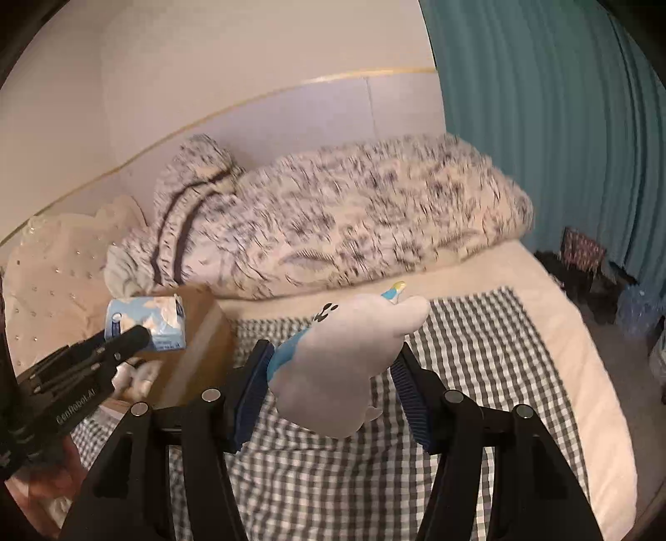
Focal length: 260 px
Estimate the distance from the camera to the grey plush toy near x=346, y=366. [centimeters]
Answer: 9.7 centimetres
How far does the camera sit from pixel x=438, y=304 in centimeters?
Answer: 46.5 centimetres
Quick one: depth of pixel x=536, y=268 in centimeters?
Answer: 47.5 centimetres
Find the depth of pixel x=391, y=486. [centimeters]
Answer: 23.2 centimetres
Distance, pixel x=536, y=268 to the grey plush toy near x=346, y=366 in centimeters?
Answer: 61.7 centimetres
